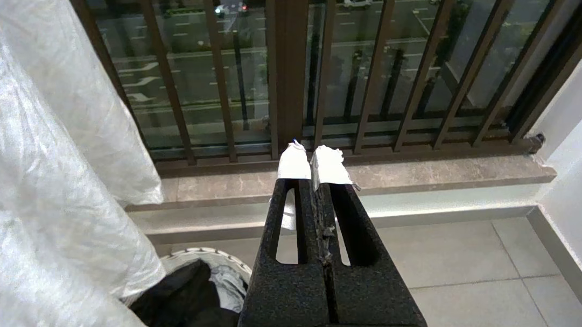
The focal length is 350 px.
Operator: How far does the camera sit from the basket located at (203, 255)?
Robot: 87.6 cm.
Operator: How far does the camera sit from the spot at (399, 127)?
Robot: 111.5 cm.
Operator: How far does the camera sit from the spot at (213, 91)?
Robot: 102.2 cm.
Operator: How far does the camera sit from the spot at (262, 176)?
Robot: 110.3 cm.
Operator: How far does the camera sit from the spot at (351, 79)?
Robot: 102.1 cm.
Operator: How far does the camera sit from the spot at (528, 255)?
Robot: 124.9 cm.
